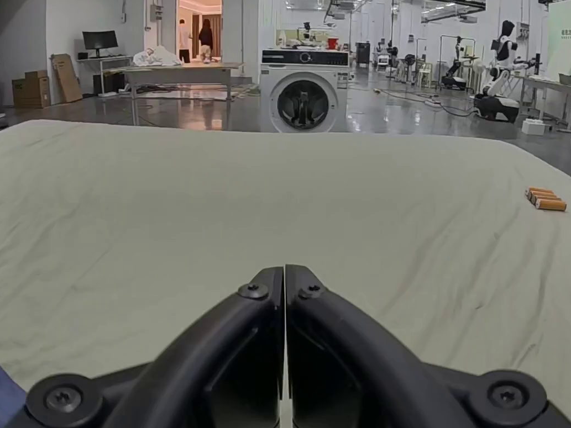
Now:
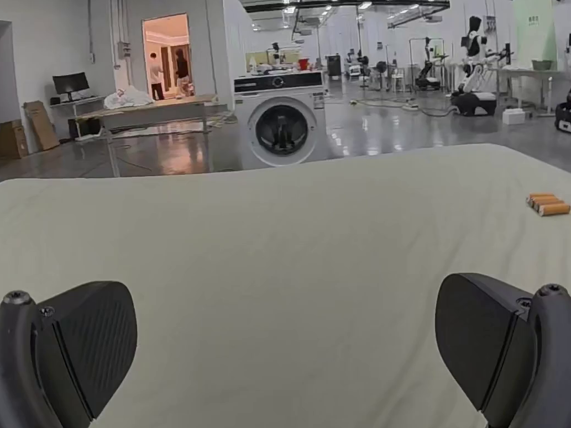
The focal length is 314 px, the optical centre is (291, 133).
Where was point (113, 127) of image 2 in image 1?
[138, 85]
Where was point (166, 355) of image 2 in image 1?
[166, 273]
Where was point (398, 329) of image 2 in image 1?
[381, 278]
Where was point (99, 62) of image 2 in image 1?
[130, 22]
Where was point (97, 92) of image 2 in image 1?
[125, 51]
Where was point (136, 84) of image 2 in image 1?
[165, 46]
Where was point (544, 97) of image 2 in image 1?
[566, 112]
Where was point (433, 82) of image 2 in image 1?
[459, 82]
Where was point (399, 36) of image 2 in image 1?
[432, 32]
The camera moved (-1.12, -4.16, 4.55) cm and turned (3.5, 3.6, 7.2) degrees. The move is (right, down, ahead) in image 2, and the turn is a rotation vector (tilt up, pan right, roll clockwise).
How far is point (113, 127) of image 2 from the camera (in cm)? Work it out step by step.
Match in image 1: (138, 85)
Lens distortion: too large to triangulate
Depth by eye ≈ 202.6 cm
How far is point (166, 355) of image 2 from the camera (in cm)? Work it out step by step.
Match in image 1: (166, 273)
Lens distortion: too large to triangulate
Depth by eye ≈ 29.4 cm
